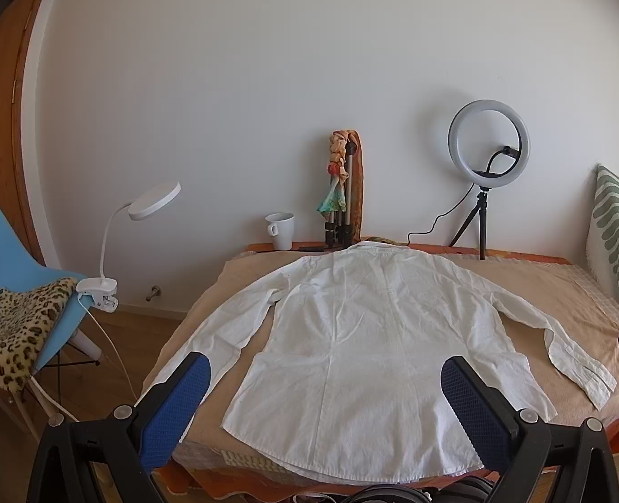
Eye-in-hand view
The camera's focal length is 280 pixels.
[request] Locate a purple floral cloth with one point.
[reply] I'd need a view that shows the purple floral cloth, and this one doesn't.
[request] Tell me how far into the scene the spot at pixel (319, 395) sits, measured from the camera. A rough figure will do. Reply in plain English.
[reply] Around 33 cm.
[request] Depth of the shirt located at (374, 344) from the viewer? A rough figure will do. Reply in plain English.
[reply] About 41 cm from the camera.
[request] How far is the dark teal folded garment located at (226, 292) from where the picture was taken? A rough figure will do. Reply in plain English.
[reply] I can't answer that: there isn't a dark teal folded garment in the photo.
